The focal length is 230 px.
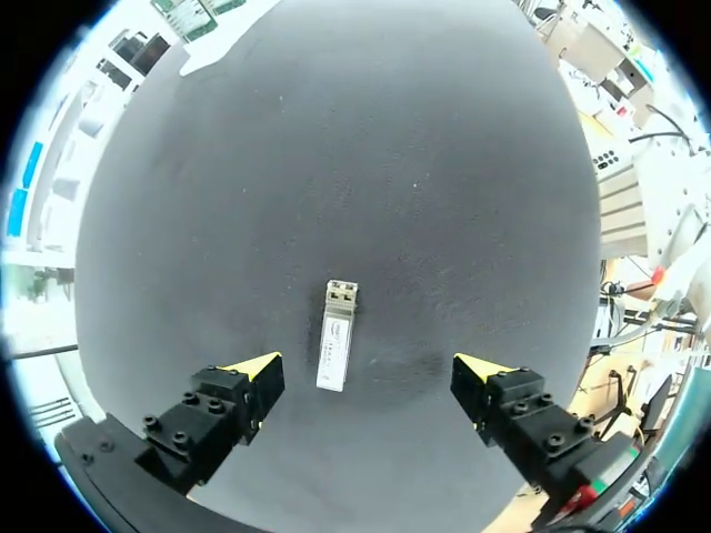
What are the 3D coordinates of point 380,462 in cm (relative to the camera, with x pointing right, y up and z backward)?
(0.9, -11.8, -10.9)

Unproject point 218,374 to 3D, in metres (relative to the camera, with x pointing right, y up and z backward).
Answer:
(-0.053, -0.037, -0.065)

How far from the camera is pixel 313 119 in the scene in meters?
0.12

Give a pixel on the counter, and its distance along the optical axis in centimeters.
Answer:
(333, 168), 12.2 centimeters

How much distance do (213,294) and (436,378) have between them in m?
0.14

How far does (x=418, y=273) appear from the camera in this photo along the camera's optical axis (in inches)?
4.54

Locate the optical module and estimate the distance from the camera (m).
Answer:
(337, 334), 0.107 m

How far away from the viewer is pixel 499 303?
111mm

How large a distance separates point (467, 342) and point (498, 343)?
0.065 ft

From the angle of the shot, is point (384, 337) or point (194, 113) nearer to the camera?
point (384, 337)

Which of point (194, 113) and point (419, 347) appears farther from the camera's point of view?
point (194, 113)

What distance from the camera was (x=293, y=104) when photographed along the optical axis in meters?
0.13

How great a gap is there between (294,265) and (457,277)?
0.278 feet

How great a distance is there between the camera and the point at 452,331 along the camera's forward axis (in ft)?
0.37

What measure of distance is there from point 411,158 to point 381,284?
7.3 cm

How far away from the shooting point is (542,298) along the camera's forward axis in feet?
0.36

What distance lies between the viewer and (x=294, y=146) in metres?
0.12

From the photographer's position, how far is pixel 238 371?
0.07m
